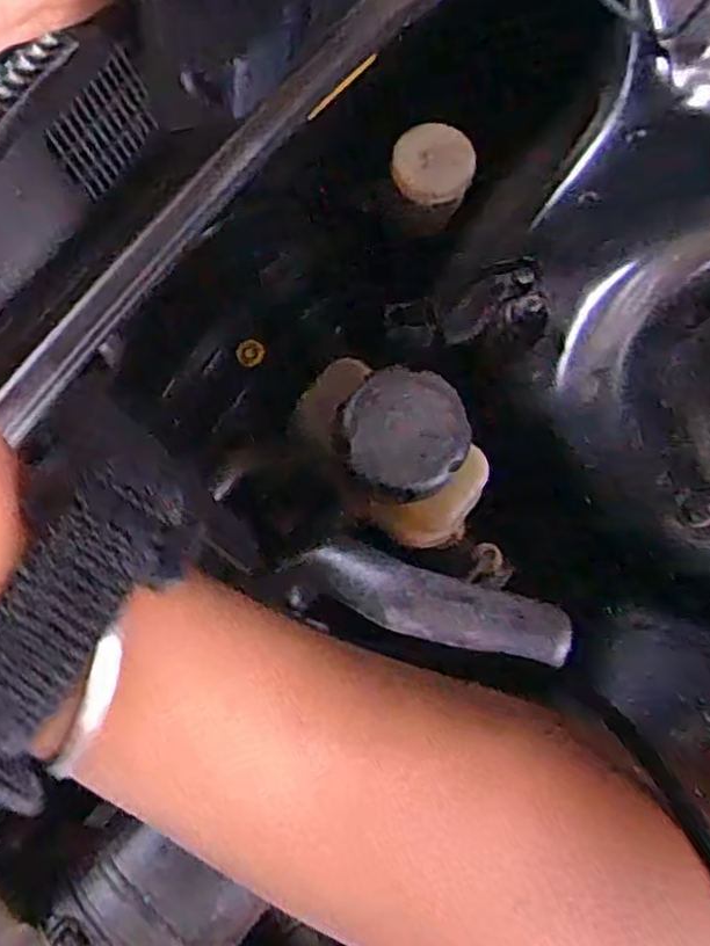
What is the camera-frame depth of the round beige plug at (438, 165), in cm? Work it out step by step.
Edges: (390, 165), (476, 165)
True span across the view ≈ 5.1 cm
Span in pixels = 476 - 390 = 86 px
Focal length ≈ 770 px
Distance from the camera = focal length × true span / span in pixels = 770 × 5.1 / 86 = 45.7 cm
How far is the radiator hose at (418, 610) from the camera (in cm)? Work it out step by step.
Edges: (298, 561), (571, 650)
True span across the view ≈ 12.7 cm
Span in pixels = √((571 - 298)² + (650 - 561)²) = 287 px
Distance from the camera = focal length × true span / span in pixels = 770 × 12.7 / 287 = 34.1 cm
